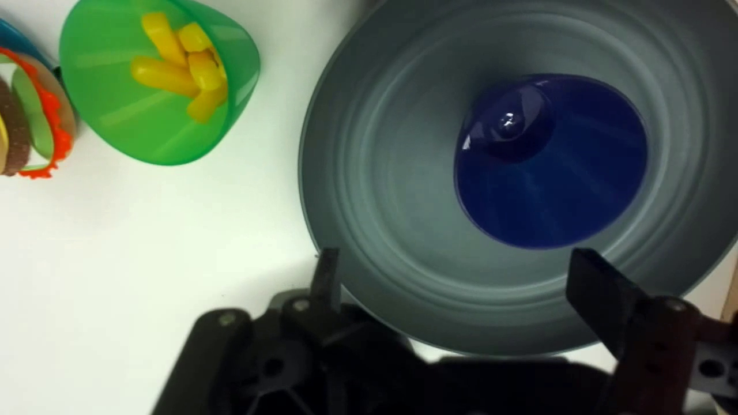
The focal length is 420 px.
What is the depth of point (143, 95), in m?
0.228
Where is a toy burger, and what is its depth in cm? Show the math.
Pixel: (37, 116)
Edge pixels: (38, 61), (38, 177)
Size in the image = 177 - 61 = 116 px
True size ≈ 7.0 cm
Depth = focal length × true size / size in the image = 420 × 7.0 / 116 = 25.3 cm
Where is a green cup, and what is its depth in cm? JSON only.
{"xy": [134, 114], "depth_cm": 22.0}
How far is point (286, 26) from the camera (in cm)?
24.4
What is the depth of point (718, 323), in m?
0.114
